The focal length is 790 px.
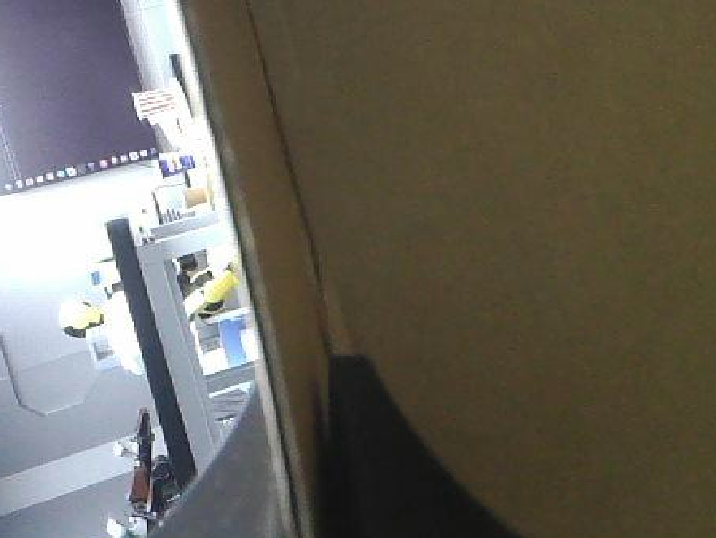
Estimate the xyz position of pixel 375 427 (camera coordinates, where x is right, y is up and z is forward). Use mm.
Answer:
(2, -19, 96)

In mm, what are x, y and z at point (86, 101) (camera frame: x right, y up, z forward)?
(-1381, 854, 3908)

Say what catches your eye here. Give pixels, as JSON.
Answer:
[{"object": "board", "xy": [571, 189]}]

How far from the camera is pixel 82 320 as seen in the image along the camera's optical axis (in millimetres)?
2613

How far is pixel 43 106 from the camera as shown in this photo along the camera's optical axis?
384.9 centimetres

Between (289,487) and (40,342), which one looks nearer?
(289,487)

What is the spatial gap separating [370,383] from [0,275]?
428.4cm

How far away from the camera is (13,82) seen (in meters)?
3.79

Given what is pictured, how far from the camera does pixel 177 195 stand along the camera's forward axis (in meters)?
3.75

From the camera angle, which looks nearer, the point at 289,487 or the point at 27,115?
the point at 289,487

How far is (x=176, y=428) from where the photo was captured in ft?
5.32

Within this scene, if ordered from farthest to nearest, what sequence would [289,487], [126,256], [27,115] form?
[27,115] > [126,256] > [289,487]

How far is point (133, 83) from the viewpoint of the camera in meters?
3.96

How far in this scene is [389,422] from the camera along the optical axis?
3.82 inches

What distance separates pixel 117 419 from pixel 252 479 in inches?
178.10

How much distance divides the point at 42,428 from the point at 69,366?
36.5cm

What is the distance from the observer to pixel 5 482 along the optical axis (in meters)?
4.21

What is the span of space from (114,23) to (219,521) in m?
4.20
